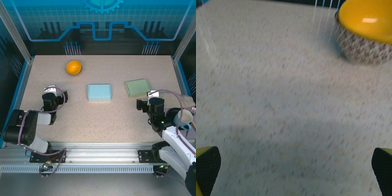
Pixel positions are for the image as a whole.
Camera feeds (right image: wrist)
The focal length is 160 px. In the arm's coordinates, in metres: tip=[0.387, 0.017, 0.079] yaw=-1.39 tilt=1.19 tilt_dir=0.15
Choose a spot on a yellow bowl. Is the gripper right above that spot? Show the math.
Yellow bowl: pixel (379, 30)
Spot straight below the gripper: (290, 184)
Error right in the picture: about 0.135 m
Error up in the picture: about 0.213 m
Picture right, in the arm's axes = (cos(yaw), sin(yaw)) = (cos(-1.39), sin(-1.39)) = (0.180, -0.984)
Picture up, in the arm's axes = (-sin(yaw), cos(yaw)) = (0.984, 0.180)
Move = error right * picture right + error up * picture up = 0.135 * (0.180, -0.984) + 0.213 * (0.984, 0.180) = (0.234, -0.095) m
Target = tip + move = (0.387, 0.017) + (0.234, -0.095) = (0.621, -0.078) m
Distance to move = sqrt(0.234^2 + (-0.095)^2) = 0.253 m
Lined up (within 0.02 m)? 0.253 >= 0.02, so no
